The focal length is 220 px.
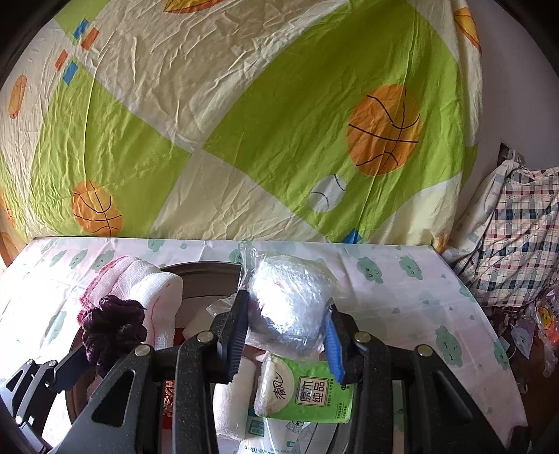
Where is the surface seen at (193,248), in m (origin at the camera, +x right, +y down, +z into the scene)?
(-0.158, 0.015, 0.364)

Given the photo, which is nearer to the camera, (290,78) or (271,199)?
(290,78)

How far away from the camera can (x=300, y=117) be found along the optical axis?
27.9 cm

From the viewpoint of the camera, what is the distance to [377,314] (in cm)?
26.4

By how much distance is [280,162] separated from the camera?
0.32 metres

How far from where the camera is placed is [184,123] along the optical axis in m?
0.25

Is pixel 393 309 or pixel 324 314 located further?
pixel 393 309

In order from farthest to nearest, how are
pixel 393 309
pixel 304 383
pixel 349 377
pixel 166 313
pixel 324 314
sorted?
pixel 393 309
pixel 166 313
pixel 304 383
pixel 324 314
pixel 349 377

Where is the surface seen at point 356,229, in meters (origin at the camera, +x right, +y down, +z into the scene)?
(0.142, -0.020, 0.394)

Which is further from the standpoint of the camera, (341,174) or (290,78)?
(341,174)

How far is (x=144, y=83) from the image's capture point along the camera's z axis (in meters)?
0.20

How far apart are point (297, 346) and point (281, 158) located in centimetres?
28.6

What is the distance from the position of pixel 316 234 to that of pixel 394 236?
17.0 centimetres

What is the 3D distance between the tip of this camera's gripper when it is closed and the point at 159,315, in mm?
118

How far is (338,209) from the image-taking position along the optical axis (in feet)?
1.20

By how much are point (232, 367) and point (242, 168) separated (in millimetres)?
303

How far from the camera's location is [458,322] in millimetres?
234

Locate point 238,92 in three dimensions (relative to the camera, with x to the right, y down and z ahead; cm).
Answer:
(-5.9, -20.0, 23.5)

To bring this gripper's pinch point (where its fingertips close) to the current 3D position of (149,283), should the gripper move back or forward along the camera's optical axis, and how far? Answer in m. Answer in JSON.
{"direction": "forward", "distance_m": 0.035}

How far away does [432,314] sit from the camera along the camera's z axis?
0.26 metres

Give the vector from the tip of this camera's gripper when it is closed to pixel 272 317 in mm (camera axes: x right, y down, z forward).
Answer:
(-6, 1, -28)

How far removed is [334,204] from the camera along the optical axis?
359mm

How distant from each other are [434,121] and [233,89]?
1.084 ft

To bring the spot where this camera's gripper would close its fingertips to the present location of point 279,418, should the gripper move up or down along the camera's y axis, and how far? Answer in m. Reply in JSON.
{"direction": "down", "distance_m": 0.087}

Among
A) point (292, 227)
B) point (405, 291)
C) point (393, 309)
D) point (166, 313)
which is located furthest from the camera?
point (292, 227)

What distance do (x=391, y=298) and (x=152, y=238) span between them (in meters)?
0.46

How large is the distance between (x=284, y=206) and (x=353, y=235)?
0.15m
